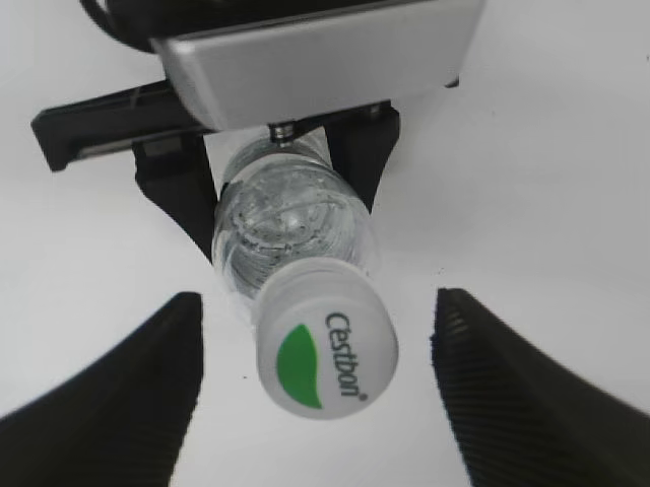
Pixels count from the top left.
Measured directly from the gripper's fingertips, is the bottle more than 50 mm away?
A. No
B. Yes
A
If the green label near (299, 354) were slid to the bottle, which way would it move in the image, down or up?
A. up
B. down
A
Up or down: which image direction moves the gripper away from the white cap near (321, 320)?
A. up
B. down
B
